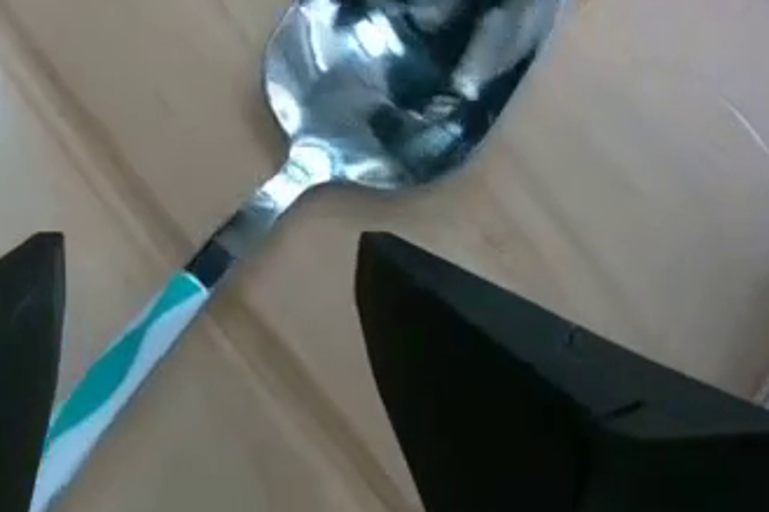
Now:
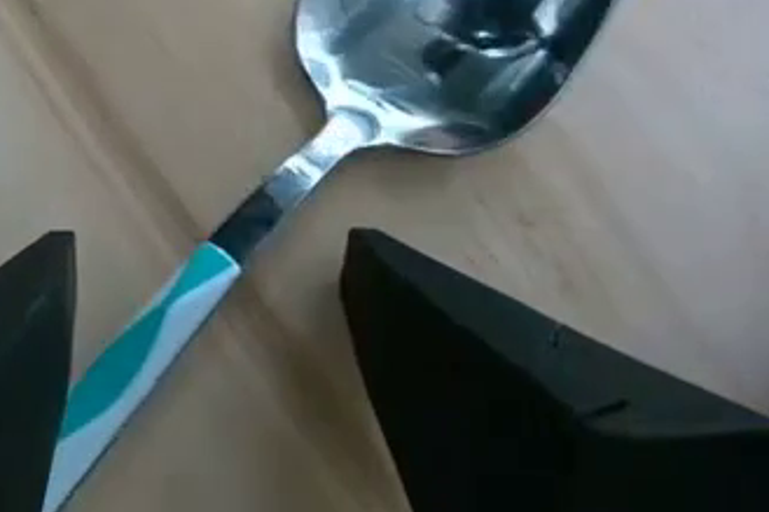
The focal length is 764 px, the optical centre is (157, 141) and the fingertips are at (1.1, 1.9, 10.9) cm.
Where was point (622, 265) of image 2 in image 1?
[580, 275]
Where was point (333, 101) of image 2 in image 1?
[295, 140]
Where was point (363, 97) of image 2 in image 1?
[319, 140]
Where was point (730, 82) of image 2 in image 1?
[680, 100]
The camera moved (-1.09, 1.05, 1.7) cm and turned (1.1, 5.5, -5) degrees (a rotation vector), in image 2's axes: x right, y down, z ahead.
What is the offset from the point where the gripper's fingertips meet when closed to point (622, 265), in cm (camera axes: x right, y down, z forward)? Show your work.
Same point in image 1: (580, 275)
Lens distortion: small
Without the rotation = (580, 275) rotated by (-1.1, -5.5, 5) degrees = (477, 315)
Shift in x = 477 - 622 = -145 px
Pixels from centre = 477 - 157 = 320 px
Depth = (focal length * move right - pixels from centre * move ahead) / shift = (764 * (-1.09) - 320 * 1.7) / (-145) = (-832.76 - 544) / (-145) = -1376.76 / (-145) = 9.5 cm
Right of the camera = (x - centre x) * depth / focal length = (622 - 157) * 9.5 / 764 = 5.8 cm
Down from the camera = (y - centre y) * depth / focal length = (265 - 141) * 9.5 / 764 = 1.5 cm
From the fingertips = (right, down, depth) - fingertips = (5.8, 1.5, 9.5) - (1.1, 1.9, 10.9) = (4.7, -0.4, -1.4) cm
If I closed now, would that point be between the fingertips? maybe
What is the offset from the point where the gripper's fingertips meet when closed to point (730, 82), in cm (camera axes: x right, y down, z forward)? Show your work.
Same point in image 1: (680, 100)
Lens distortion: small
Without the rotation = (680, 100) rotated by (-1.1, -5.5, 5) degrees = (579, 157)
Shift in x = 579 - 730 = -151 px
Pixels from centre = 579 - 157 = 422 px
Depth = (focal length * move right - pixels from centre * move ahead) / shift = (764 * (-1.09) - 422 * 1.7) / (-151) = (-832.76 - 717.4) / (-151) = -1550.16 / (-151) = 10.3 cm
Right of the camera = (x - centre x) * depth / focal length = (730 - 157) * 10.3 / 764 = 7.7 cm
Down from the camera = (y - centre y) * depth / focal length = (82 - 141) * 10.3 / 764 = -0.8 cm
From the fingertips = (right, down, depth) - fingertips = (7.7, -0.8, 10.3) - (1.1, 1.9, 10.9) = (6.6, -2.7, -0.6) cm
If I closed now, would that point be between the fingertips? no
